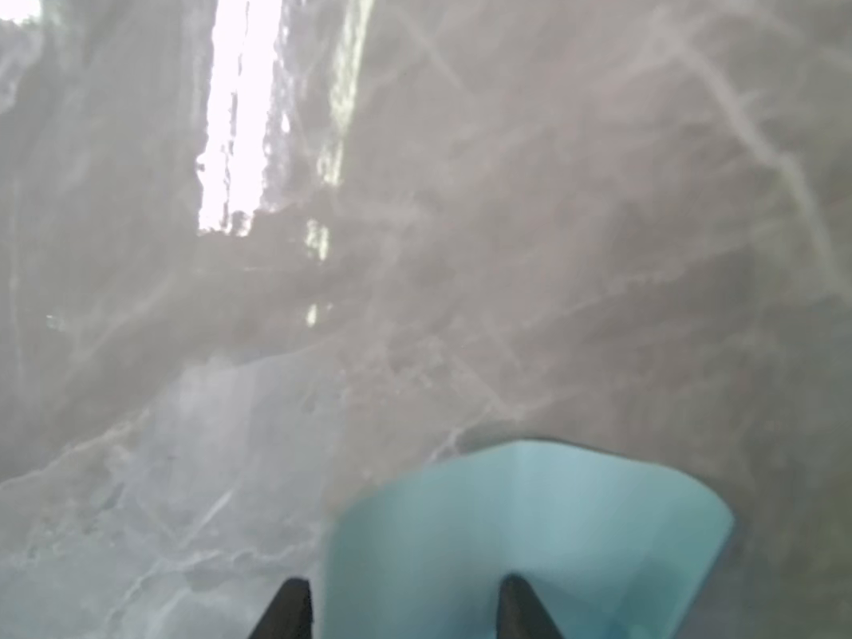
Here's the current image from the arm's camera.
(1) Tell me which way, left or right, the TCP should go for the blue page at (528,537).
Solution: The answer is right.
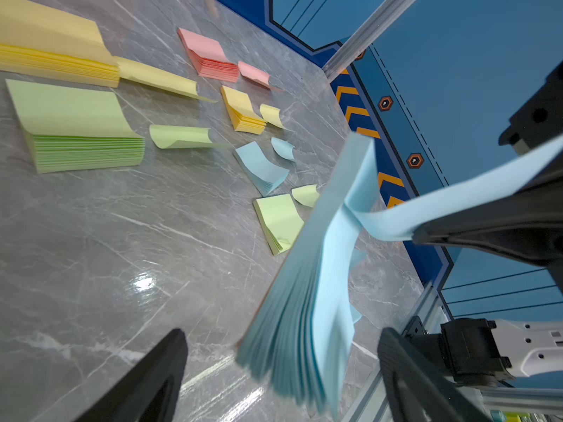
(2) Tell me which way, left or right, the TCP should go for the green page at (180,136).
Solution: The answer is left.
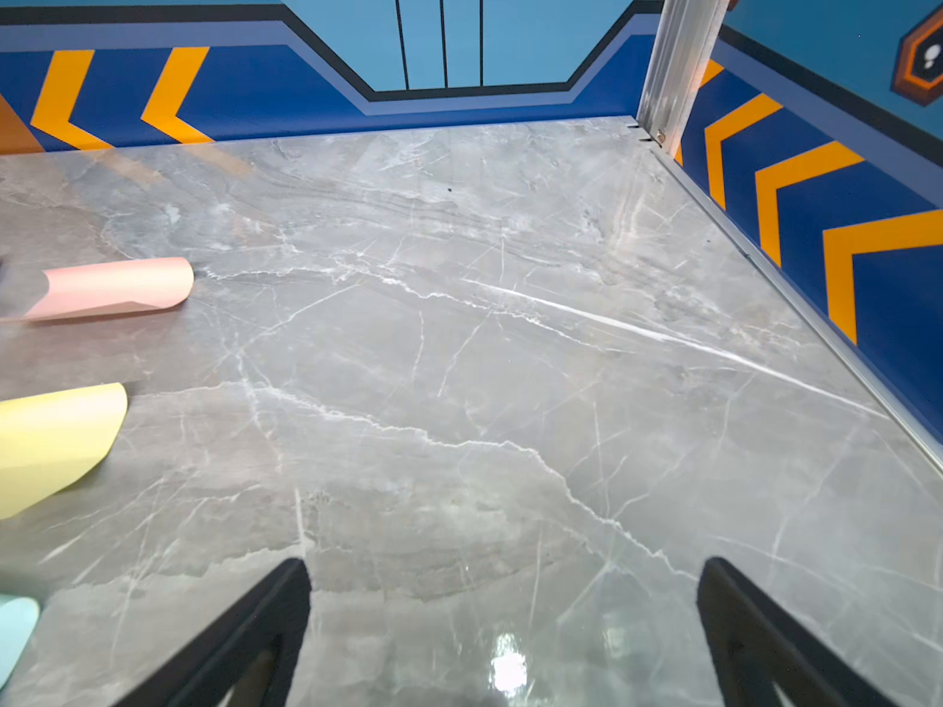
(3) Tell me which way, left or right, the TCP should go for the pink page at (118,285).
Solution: The answer is left.
